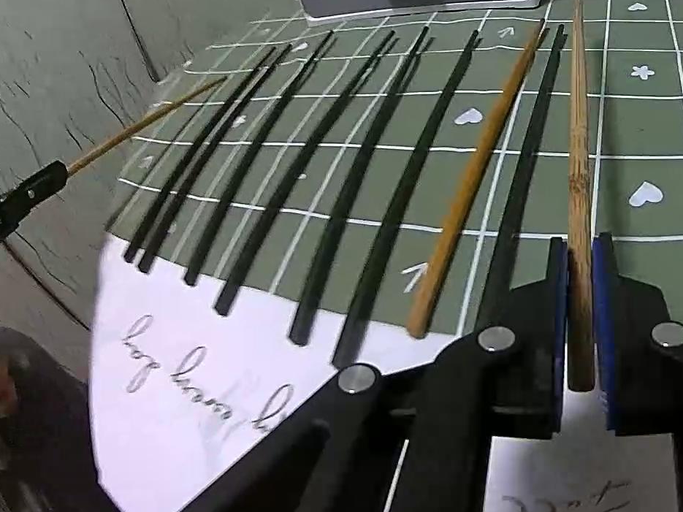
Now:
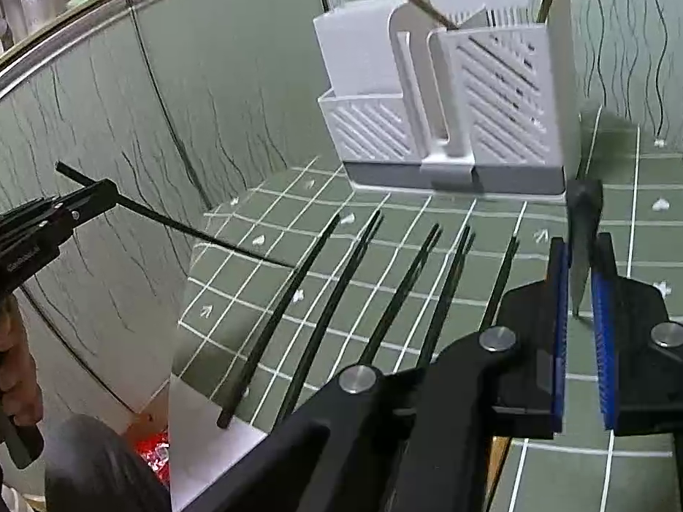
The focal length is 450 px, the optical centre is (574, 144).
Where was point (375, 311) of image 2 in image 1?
[318, 116]
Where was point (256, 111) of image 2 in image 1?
[217, 1]
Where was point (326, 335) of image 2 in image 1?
[263, 148]
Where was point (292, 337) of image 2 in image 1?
[226, 160]
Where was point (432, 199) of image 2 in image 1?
[389, 17]
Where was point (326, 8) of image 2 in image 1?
out of view
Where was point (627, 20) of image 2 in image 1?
out of view
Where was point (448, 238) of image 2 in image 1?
[404, 44]
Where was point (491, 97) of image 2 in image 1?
out of view
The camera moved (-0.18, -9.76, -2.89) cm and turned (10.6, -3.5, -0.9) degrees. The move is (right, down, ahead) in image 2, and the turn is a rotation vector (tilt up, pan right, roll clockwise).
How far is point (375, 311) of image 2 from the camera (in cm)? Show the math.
Same point in image 1: (318, 116)
Lens distortion: too large to triangulate
Estimated depth ~ 29.8 cm
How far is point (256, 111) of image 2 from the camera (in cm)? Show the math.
Same point in image 1: (217, 1)
Lens distortion: too large to triangulate
Estimated depth ~ 75.3 cm
